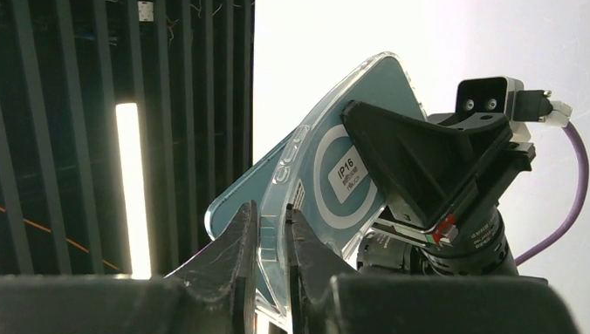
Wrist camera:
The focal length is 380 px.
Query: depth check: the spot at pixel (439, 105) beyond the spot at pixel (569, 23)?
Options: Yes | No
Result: Yes
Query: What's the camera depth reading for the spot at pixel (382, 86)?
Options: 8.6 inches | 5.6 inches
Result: 8.6 inches
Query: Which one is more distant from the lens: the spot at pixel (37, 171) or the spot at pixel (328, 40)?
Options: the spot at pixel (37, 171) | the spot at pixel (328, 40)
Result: the spot at pixel (37, 171)
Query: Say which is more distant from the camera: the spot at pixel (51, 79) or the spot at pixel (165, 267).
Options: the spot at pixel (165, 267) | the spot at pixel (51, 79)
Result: the spot at pixel (165, 267)
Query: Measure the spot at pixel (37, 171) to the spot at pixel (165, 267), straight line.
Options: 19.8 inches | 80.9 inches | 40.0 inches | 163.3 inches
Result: 40.0 inches
